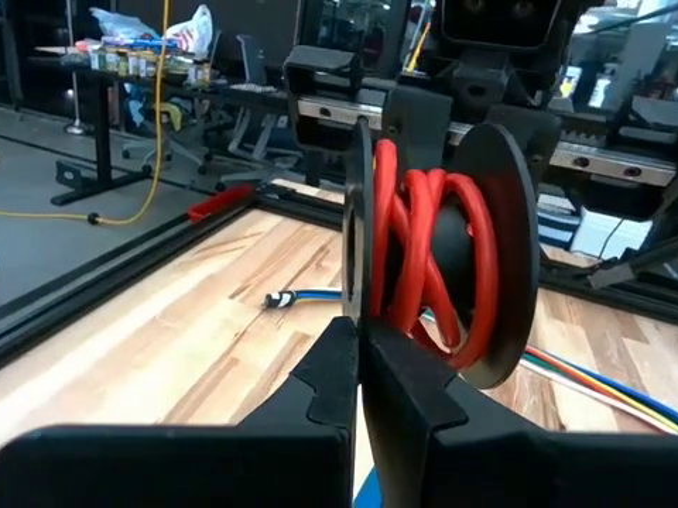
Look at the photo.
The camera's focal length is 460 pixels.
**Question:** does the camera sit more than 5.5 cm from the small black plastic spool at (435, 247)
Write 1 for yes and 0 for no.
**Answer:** 1

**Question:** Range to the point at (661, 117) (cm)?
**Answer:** 18.9 cm

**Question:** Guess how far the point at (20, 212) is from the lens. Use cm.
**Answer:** 238.7 cm

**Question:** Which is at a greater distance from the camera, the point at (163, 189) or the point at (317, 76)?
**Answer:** The point at (163, 189)

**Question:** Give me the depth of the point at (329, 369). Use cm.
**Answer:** 7.5 cm

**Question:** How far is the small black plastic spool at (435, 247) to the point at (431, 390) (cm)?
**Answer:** 5.9 cm

